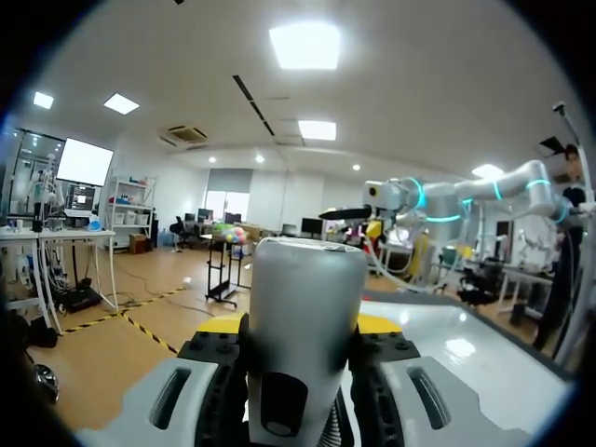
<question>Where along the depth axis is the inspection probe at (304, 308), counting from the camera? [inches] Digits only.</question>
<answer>3</answer>
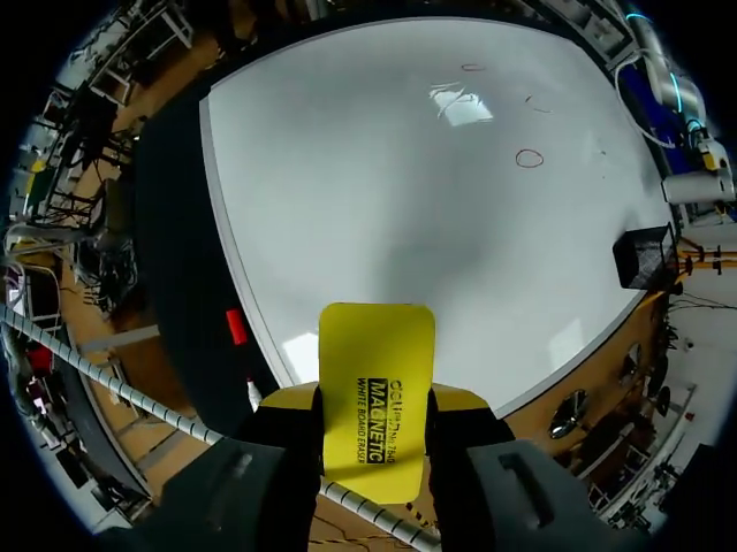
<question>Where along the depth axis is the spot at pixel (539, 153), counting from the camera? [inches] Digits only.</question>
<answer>9</answer>
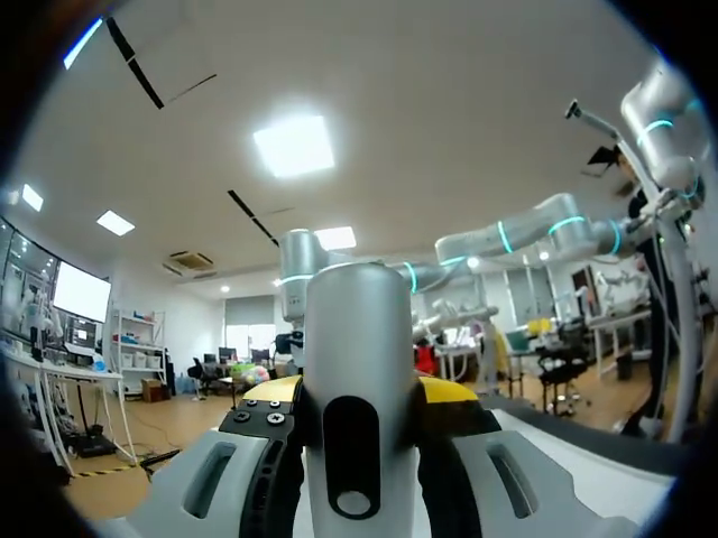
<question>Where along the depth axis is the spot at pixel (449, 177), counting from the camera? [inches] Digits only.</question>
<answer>95</answer>
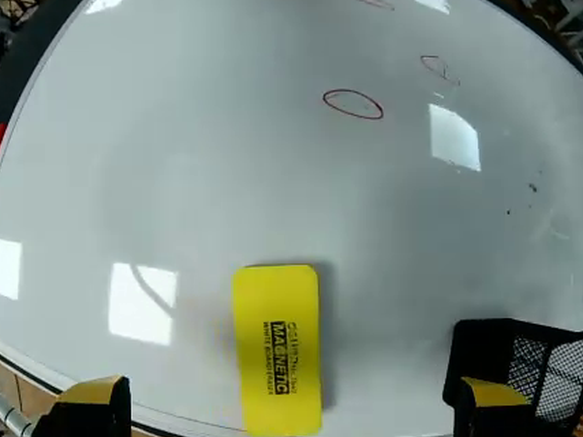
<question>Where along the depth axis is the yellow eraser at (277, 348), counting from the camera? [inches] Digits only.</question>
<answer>6</answer>
